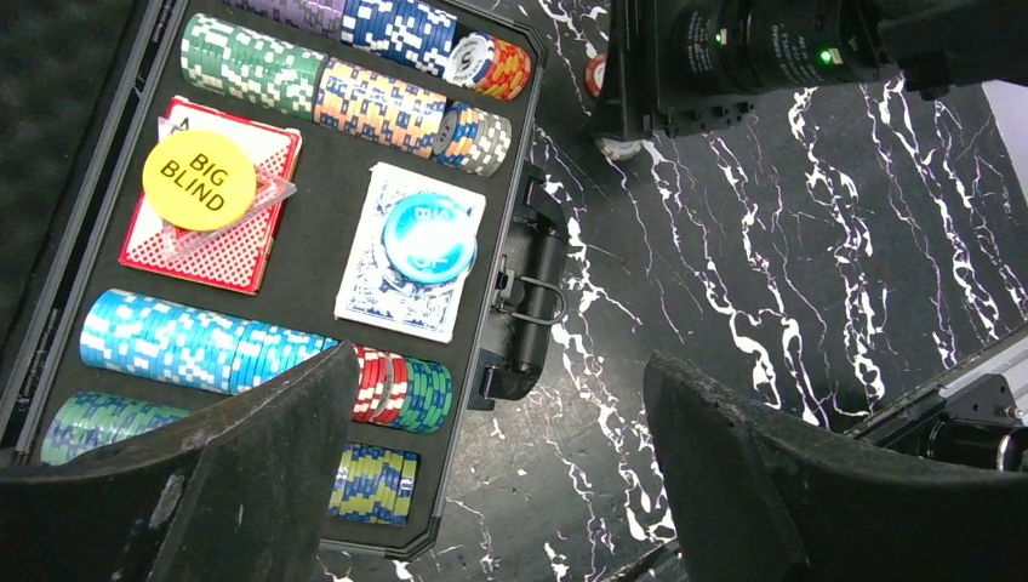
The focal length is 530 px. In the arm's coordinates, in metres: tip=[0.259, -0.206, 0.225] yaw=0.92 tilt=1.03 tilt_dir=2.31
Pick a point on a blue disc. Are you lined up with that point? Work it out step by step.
Blue disc: pixel (426, 233)
Spot straight below the gripper: (421, 359)
Offset right in the picture: about -0.002 m
Offset up in the picture: about 0.067 m
Picture right, in the arm's axes = (cos(yaw), sin(yaw)) = (cos(0.92), sin(0.92)) = (0.606, 0.796)
Picture up, in the arm's axes = (-sin(yaw), cos(yaw)) = (-0.796, 0.606)
Move = offset right * picture right + offset up * picture up = -0.002 * (0.606, 0.796) + 0.067 * (-0.796, 0.606) = (-0.055, 0.039) m
Goal = tip + move = (0.259, -0.206) + (-0.055, 0.039) = (0.204, -0.167) m
Length of the move = sqrt((-0.055)^2 + 0.039^2) = 0.067 m
Lined up (within 0.02 m)? 0.067 >= 0.02, so no
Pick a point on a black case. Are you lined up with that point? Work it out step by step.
Black case: pixel (290, 302)
Spot straight below the gripper: (421, 359)
Offset right in the picture: about -0.071 m
Offset up in the picture: about 0.030 m
Picture right, in the arm's axes = (cos(yaw), sin(yaw)) = (cos(0.92), sin(0.92)) = (0.606, 0.796)
Picture up, in the arm's axes = (-sin(yaw), cos(yaw)) = (-0.796, 0.606)
Move = offset right * picture right + offset up * picture up = -0.071 * (0.606, 0.796) + 0.030 * (-0.796, 0.606) = (-0.067, -0.038) m
Goal = tip + move = (0.259, -0.206) + (-0.067, -0.038) = (0.192, -0.244) m
Length of the move = sqrt((-0.067)^2 + (-0.038)^2) = 0.077 m
Lined up (within 0.02 m)? 0.077 >= 0.02, so no
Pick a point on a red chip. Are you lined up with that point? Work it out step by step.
Red chip: pixel (590, 67)
Spot straight below the gripper: (421, 359)
Offset right in the picture: about 0.131 m
Offset up in the picture: about 0.224 m
Picture right, in the arm's axes = (cos(yaw), sin(yaw)) = (cos(0.92), sin(0.92)) = (0.606, 0.796)
Picture up, in the arm's axes = (-sin(yaw), cos(yaw)) = (-0.796, 0.606)
Move = offset right * picture right + offset up * picture up = 0.131 * (0.606, 0.796) + 0.224 * (-0.796, 0.606) = (-0.099, 0.240) m
Goal = tip + move = (0.259, -0.206) + (-0.099, 0.240) = (0.160, 0.034) m
Length of the move = sqrt((-0.099)^2 + 0.240^2) = 0.260 m
Lined up (within 0.02 m)? 0.260 >= 0.02, so no
